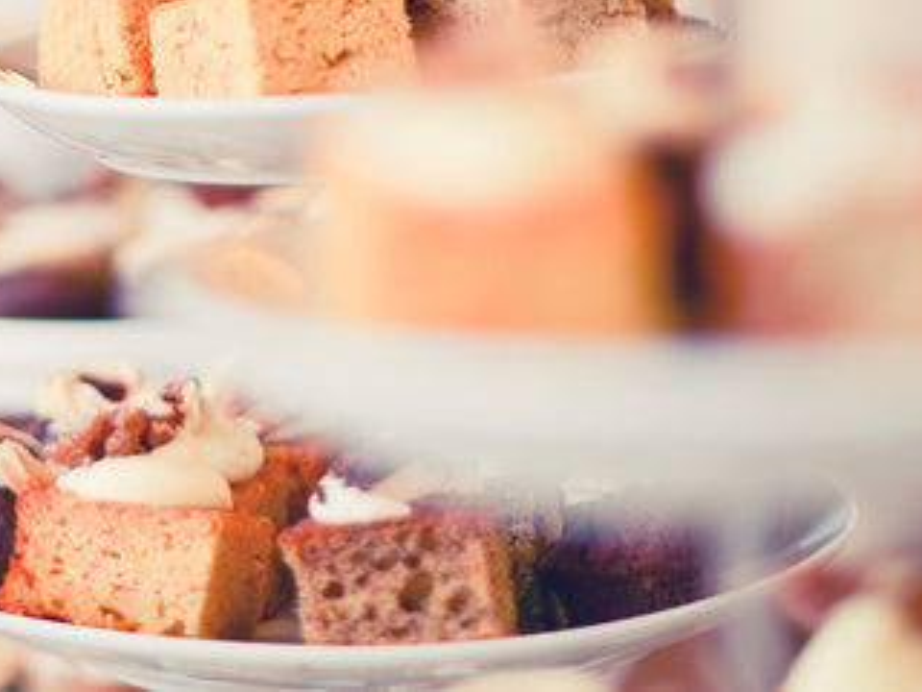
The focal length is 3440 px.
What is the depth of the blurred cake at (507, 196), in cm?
66.9
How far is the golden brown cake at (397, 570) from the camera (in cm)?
80.7
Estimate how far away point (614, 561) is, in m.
0.817
